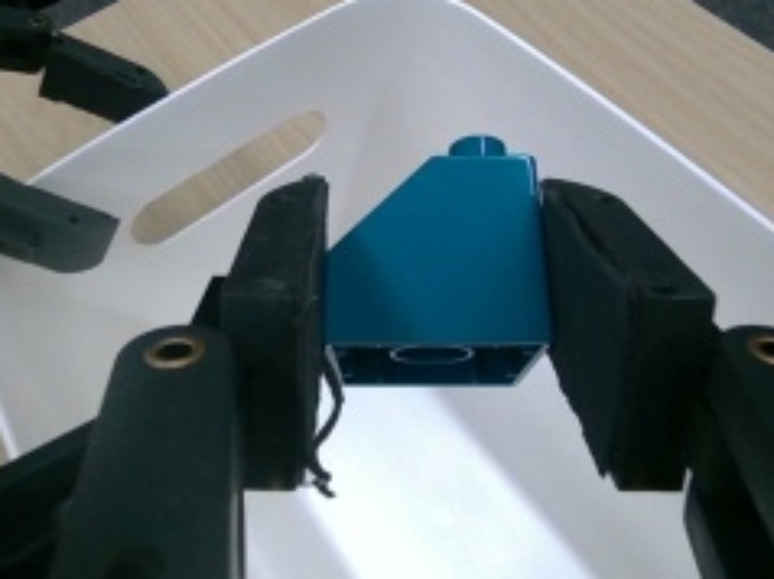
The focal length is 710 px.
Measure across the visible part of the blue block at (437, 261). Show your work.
Actual size ≈ 3.5 cm
Edge pixels: (437, 157), (437, 382)
Size in pixels = 382 - 157 = 225 px
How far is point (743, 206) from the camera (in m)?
0.19
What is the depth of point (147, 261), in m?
0.26
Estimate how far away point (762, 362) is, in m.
0.07
